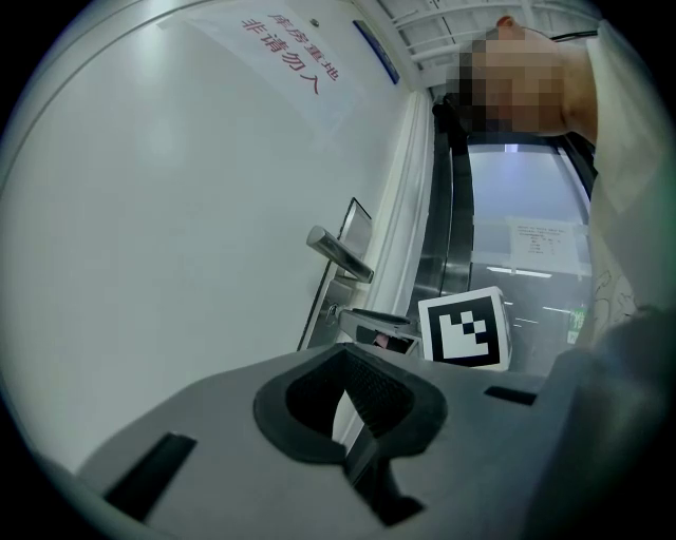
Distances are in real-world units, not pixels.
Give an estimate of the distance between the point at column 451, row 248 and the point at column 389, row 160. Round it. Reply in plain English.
Roughly 47 centimeters.
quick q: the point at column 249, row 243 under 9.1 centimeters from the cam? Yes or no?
no
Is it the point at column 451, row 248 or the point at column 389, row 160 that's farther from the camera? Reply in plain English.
The point at column 451, row 248 is farther.
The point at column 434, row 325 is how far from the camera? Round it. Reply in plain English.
Approximately 11 centimeters.
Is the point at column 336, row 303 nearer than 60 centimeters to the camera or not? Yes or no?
yes
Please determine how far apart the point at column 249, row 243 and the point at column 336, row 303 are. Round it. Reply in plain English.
Just about 16 centimeters.
